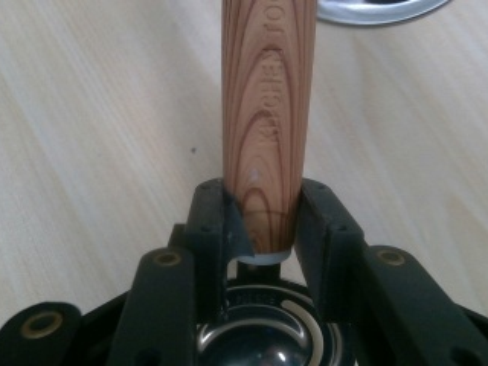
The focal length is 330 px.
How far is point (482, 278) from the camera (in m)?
0.15
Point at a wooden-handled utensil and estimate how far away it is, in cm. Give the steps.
Position in the image: (266, 115)
Opposite edges: (223, 127), (305, 127)
Apparent span = 305 - 223 = 82 px
Physical span: about 2.1 cm
Depth = focal length * physical span / apparent span = 330 * 2.1 / 82 = 8.5 cm
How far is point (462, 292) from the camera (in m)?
0.14
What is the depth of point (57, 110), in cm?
14.9
